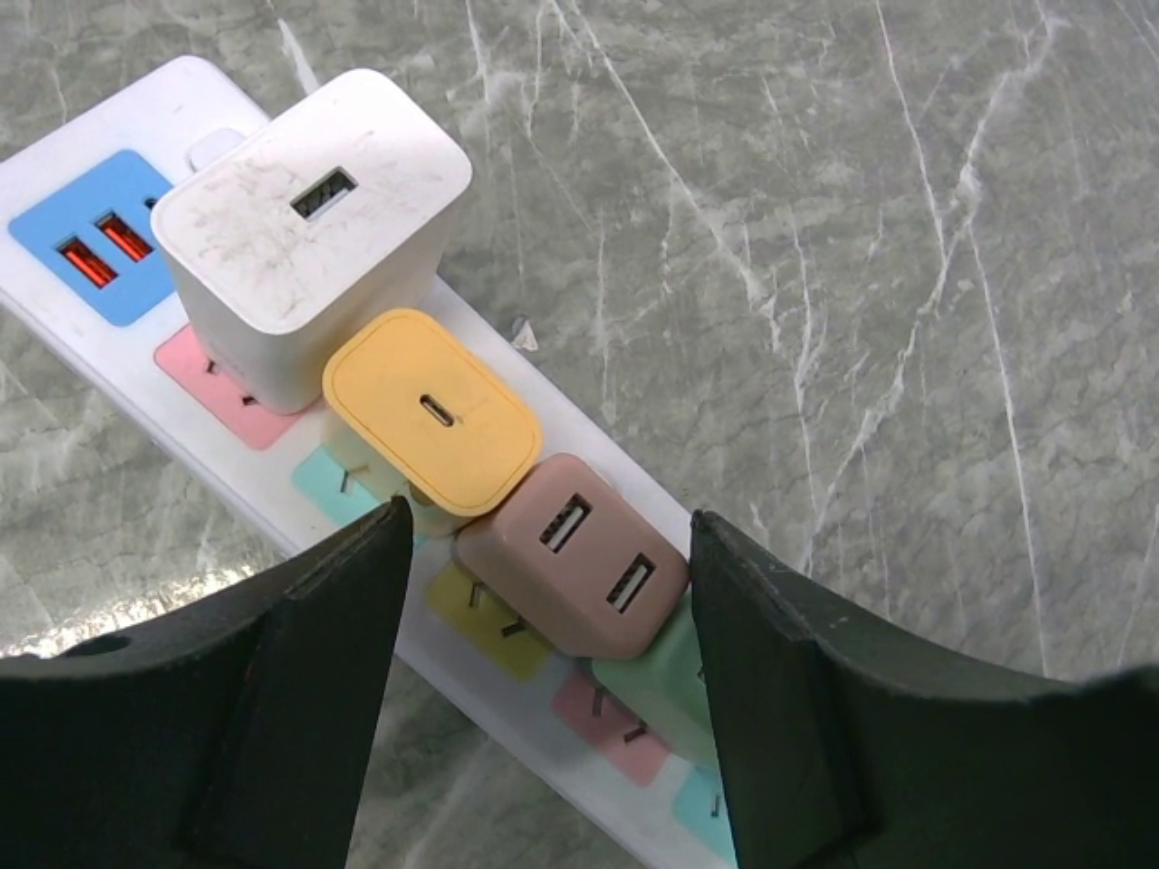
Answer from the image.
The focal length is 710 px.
Input: More than 1.9 cm wide: is that true of the pink charger at [569, 553]?
Output: Yes
Input: In this picture, how far from the camera is the pink charger at [569, 553]? Roughly is fine.
Output: 14 cm
Input: Estimate the distance that separates the white charger at [308, 218] and the power strip at [172, 100]. Roughly is fine.
Output: 9 cm
Input: Tell me the distance from the camera to the white charger at [308, 218]. Roughly is fine.
Output: 13 cm
